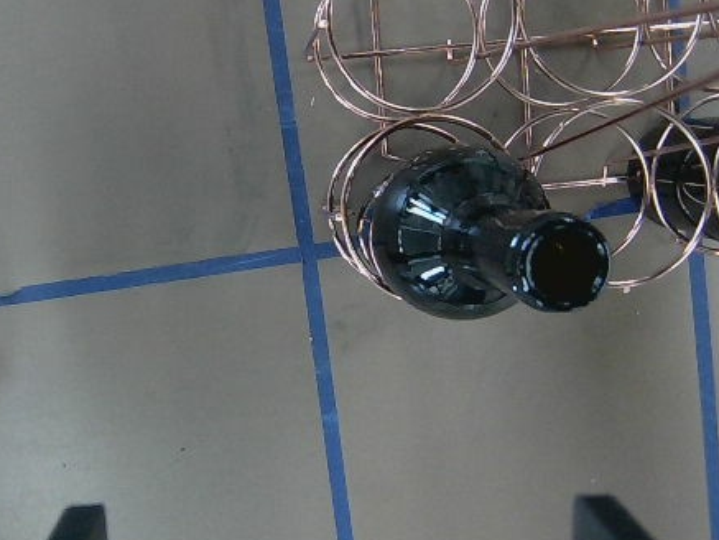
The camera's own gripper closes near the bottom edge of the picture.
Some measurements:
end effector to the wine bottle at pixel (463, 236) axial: 0.11 m
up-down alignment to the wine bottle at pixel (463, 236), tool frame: up 0.05 m
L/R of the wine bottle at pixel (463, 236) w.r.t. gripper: right
